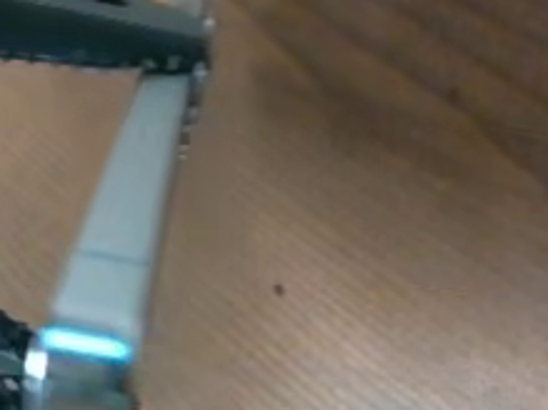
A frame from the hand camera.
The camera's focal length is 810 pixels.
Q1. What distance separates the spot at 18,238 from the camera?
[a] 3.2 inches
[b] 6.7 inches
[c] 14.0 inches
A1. c

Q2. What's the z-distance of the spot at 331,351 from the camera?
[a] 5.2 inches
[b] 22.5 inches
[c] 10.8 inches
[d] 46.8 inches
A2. c

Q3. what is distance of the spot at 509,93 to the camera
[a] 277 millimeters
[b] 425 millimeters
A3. a

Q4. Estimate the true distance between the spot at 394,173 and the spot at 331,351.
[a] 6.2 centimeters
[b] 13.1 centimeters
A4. a

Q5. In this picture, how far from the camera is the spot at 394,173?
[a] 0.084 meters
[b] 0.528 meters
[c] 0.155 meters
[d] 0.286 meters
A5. d

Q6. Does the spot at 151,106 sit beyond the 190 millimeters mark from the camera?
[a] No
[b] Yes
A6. a

